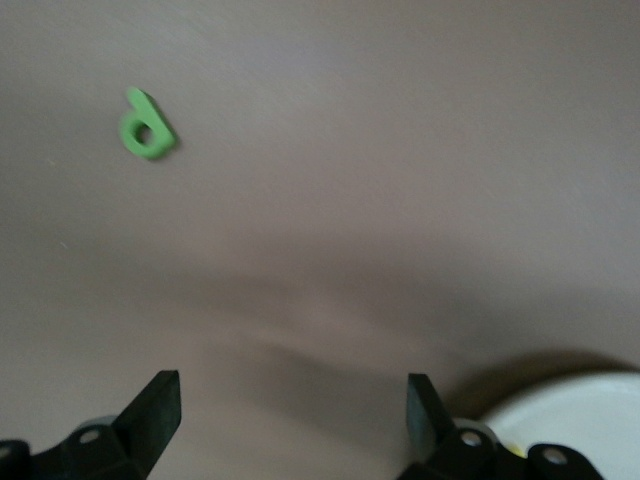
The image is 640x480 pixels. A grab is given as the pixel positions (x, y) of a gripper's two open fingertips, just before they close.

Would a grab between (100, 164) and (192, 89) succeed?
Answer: Yes

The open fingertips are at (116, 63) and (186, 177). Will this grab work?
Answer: Yes

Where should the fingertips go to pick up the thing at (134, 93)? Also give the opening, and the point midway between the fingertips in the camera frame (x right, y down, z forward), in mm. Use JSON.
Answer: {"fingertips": [[110, 149], [179, 102]], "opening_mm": 47, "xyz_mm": [-97, -62, 208]}

